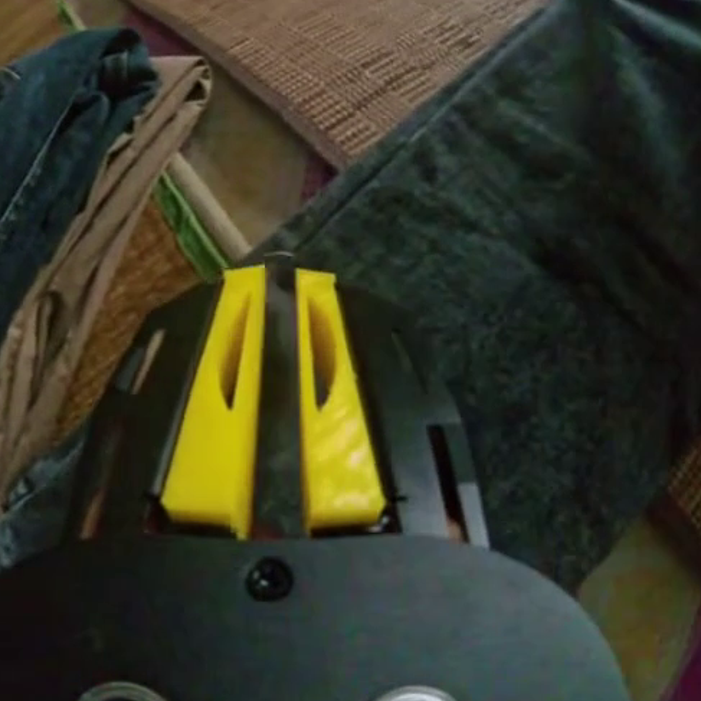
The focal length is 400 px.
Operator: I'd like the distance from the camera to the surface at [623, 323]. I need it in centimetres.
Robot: I'd estimate 20.8 cm.
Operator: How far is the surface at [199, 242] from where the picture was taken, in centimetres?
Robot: That's 23.6 cm.
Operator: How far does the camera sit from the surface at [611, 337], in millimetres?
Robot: Maybe 207 mm.
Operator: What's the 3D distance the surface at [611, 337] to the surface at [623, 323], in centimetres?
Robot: Estimated: 1.3 cm.
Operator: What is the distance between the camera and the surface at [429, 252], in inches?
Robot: About 8.8 in.
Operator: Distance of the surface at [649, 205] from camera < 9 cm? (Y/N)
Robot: N.
